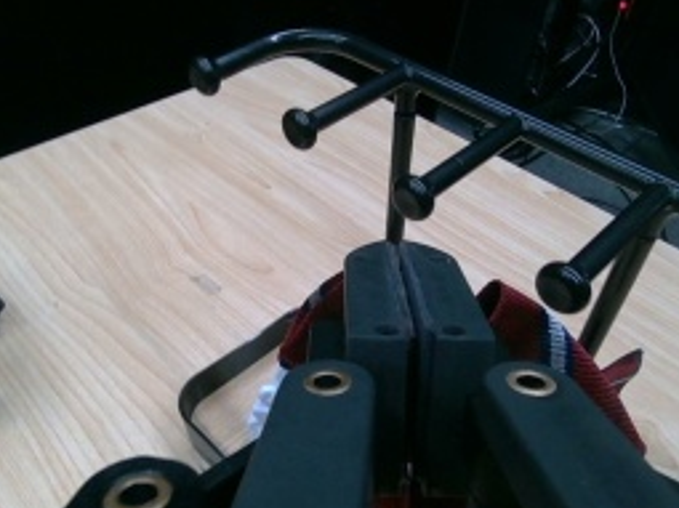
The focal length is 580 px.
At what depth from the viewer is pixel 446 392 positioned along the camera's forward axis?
7.9 centimetres

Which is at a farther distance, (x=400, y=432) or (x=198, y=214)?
(x=198, y=214)

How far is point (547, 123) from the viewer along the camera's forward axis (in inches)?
6.61

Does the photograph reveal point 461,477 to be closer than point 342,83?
Yes

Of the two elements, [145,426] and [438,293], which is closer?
[438,293]

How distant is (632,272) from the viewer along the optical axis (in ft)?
0.551

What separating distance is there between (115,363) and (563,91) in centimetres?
168.4

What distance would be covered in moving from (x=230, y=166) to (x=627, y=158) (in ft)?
1.211

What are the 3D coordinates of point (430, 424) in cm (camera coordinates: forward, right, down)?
(8.0, 1.3, 2.4)

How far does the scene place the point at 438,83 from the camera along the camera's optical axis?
0.618 ft

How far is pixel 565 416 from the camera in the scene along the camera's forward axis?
6.4cm

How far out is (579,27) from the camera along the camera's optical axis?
66.61 inches

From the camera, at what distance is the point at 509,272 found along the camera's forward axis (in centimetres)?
39.8

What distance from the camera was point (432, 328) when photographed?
0.264ft

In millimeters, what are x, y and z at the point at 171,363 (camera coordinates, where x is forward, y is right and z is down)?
(335, -97, 63)

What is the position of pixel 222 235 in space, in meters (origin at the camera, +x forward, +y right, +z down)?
(0.418, -0.084, -0.013)

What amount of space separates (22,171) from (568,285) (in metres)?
0.474

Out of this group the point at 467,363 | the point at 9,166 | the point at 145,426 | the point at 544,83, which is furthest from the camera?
the point at 544,83

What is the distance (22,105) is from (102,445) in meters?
0.811

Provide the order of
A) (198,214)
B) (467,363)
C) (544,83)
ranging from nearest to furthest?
(467,363), (198,214), (544,83)

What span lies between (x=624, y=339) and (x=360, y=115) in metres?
0.309

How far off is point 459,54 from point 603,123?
1.891 feet

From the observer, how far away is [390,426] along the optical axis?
81 mm
